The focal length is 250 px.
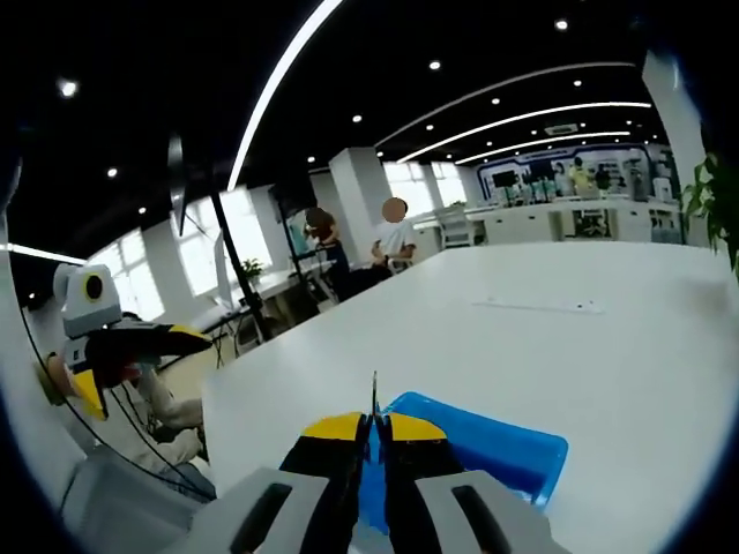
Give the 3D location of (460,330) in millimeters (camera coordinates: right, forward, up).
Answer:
(157, 418, -61)

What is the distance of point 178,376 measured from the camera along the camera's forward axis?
8.559 feet

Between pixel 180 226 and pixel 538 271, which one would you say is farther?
pixel 180 226

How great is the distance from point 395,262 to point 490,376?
6.350 feet

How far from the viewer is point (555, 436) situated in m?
0.118

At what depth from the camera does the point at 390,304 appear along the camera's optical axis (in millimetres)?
658

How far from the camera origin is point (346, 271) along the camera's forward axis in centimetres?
253.8

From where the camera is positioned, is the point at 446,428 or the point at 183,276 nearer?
the point at 446,428

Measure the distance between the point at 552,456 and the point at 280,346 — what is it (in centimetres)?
61.4

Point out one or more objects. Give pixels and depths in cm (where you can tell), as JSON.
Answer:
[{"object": "tweezers", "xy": [374, 401]}, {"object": "container", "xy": [508, 443], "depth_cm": 14.8}]

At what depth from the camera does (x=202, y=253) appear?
11.584 feet

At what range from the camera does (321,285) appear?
2.365 m

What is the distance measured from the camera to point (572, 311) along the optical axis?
33.1 centimetres

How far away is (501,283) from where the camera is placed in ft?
1.829

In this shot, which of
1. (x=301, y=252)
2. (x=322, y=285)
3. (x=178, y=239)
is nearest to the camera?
(x=301, y=252)

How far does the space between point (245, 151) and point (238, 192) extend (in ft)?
5.647

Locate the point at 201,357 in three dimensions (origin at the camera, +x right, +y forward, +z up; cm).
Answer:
(-277.9, 315.6, -97.9)

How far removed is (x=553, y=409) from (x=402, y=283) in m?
0.657
